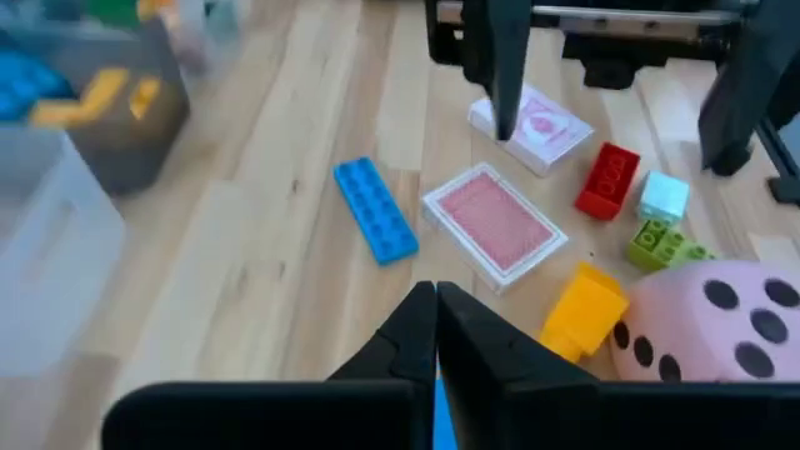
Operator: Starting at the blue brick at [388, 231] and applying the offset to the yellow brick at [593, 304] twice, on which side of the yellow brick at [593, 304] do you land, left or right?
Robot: Right.
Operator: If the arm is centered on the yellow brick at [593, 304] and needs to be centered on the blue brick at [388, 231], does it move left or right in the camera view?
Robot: Left.
